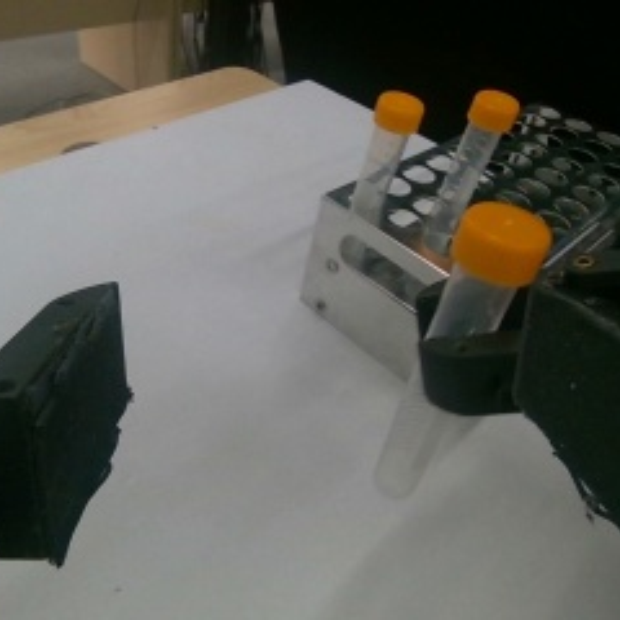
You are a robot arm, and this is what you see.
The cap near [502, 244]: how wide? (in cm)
2.0 cm
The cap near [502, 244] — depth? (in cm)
12.8 cm
